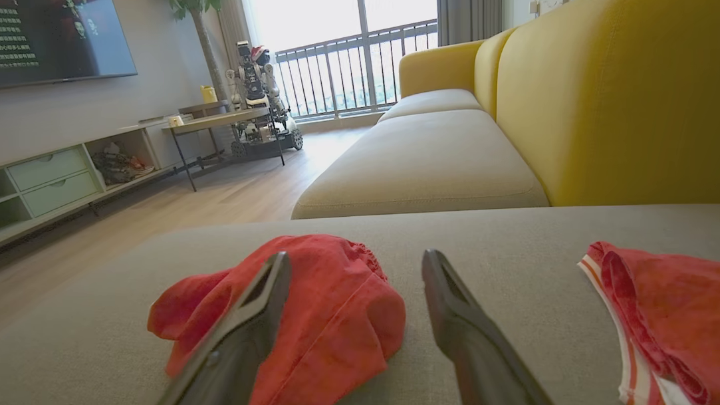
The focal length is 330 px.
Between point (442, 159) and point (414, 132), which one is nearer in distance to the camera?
point (442, 159)

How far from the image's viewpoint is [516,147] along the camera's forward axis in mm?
919

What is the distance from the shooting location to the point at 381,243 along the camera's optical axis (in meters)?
0.42

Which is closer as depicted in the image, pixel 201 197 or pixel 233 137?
pixel 201 197

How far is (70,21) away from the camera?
6.622 ft

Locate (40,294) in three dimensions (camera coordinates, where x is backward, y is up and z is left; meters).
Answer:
(-1.266, -0.378, 1.312)

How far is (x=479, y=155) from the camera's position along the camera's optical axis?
2.592ft

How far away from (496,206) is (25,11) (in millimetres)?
2755

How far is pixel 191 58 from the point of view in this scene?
3.06 metres

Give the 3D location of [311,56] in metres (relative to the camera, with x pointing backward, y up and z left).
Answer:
(-3.672, 1.635, 0.539)

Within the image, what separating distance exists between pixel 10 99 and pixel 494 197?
2678mm

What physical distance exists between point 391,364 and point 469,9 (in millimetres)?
3481

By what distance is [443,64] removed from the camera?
2.45m

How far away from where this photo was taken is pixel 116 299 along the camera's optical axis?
0.41 metres

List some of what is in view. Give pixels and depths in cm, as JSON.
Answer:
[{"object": "red jersey", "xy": [696, 326], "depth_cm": 20.4}, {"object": "garment", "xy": [337, 326], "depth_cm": 19.0}]

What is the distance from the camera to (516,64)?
3.183 feet

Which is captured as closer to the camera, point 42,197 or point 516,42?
point 516,42

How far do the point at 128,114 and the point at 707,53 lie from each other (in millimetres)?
3090
